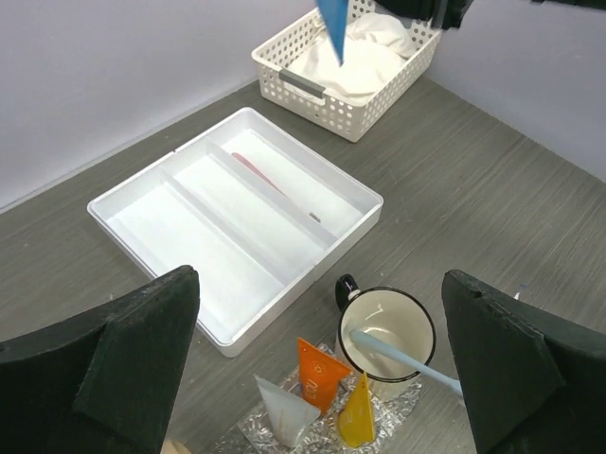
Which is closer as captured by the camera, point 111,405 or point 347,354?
point 111,405

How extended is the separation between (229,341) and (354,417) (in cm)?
16.7

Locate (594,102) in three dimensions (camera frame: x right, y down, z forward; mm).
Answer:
(433, -185, 580)

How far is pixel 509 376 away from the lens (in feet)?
0.302

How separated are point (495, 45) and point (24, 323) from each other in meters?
0.770

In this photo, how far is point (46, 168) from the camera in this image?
60.3cm

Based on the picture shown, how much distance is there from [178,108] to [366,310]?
0.486 meters

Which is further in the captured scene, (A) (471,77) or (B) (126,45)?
(A) (471,77)

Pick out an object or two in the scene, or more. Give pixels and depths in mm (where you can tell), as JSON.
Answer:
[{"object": "orange tube", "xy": [318, 372], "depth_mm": 315}, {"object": "mug", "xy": [387, 331], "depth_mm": 392}, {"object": "clear tray", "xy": [245, 438]}]

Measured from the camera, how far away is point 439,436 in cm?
40.4

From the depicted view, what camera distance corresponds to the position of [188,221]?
555 mm

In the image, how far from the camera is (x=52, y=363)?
7.2cm

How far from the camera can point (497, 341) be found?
0.099 meters

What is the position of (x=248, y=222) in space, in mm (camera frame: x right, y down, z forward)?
(-72, -6, 553)

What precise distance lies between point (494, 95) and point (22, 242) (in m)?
0.750

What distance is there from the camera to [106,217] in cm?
55.2

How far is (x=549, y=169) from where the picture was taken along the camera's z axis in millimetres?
616

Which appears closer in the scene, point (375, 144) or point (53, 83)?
point (53, 83)
